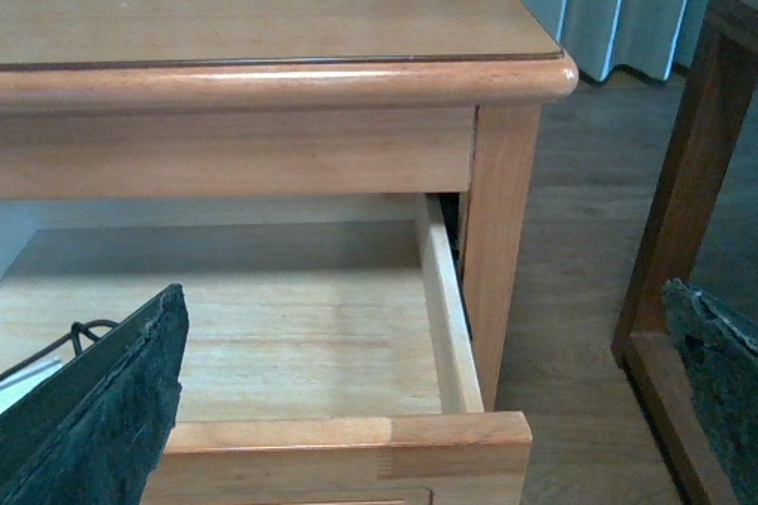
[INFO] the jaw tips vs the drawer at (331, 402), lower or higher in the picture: higher
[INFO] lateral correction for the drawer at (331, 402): left 3.3 centimetres
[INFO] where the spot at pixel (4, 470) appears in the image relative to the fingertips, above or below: below
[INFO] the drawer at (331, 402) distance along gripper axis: 17.2 centimetres
